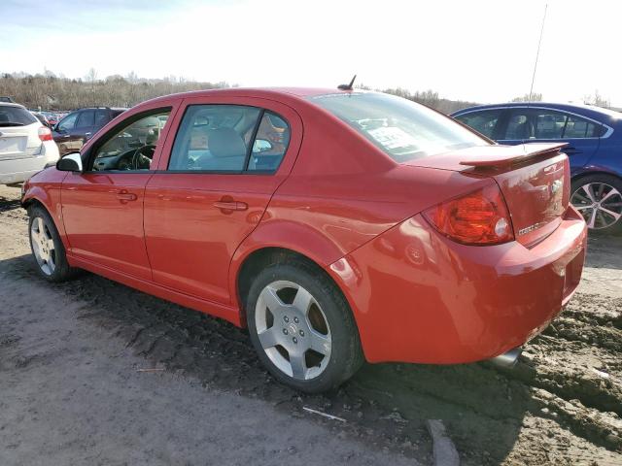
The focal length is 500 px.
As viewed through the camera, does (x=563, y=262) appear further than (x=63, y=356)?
No

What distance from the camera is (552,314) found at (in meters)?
2.42

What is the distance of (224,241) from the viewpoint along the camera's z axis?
9.51ft

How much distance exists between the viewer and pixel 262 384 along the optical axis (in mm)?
2924

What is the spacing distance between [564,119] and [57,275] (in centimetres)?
606

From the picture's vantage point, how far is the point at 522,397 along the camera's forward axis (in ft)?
8.95

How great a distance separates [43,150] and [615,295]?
28.6 ft

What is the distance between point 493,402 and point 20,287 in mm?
4093

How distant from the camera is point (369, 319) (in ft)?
7.90

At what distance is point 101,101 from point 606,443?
70.7 metres

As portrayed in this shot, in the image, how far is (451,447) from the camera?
2322mm

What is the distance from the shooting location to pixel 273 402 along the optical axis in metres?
2.75

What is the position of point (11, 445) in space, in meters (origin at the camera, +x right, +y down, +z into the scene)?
(-1.46, 1.04, 2.44)

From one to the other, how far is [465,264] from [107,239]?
110 inches

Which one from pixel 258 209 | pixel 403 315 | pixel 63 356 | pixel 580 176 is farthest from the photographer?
pixel 580 176

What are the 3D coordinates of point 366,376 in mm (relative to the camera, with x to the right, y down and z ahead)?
(334, 856, 2988)

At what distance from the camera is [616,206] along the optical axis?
5.93 metres

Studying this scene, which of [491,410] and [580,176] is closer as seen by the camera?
[491,410]

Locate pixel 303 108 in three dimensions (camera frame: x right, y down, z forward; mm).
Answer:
(-40, -692, 2771)

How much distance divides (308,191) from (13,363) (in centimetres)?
227

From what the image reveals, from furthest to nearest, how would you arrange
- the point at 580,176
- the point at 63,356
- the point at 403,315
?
the point at 580,176 → the point at 63,356 → the point at 403,315

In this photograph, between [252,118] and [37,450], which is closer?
[37,450]

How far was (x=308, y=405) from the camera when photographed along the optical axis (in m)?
2.72
